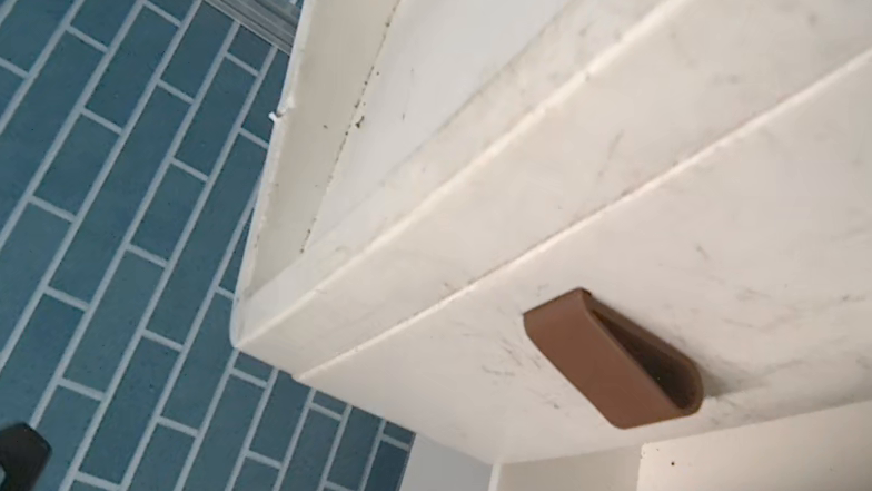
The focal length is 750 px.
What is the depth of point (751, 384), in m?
0.16
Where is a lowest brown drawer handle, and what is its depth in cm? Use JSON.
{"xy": [627, 370], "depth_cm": 14.9}
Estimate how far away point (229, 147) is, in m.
0.76
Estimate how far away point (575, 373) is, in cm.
15.6
